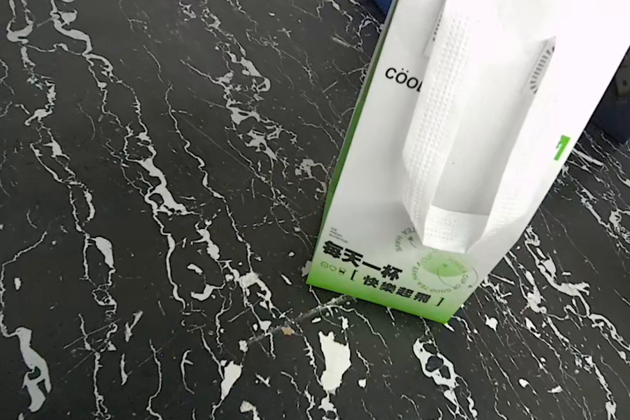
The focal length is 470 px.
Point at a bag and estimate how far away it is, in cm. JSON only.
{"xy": [521, 9], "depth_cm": 21.6}
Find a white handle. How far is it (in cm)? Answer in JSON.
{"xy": [452, 232], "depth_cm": 27.4}
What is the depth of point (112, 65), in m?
0.430
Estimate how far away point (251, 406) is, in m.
0.306
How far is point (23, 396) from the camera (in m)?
0.271
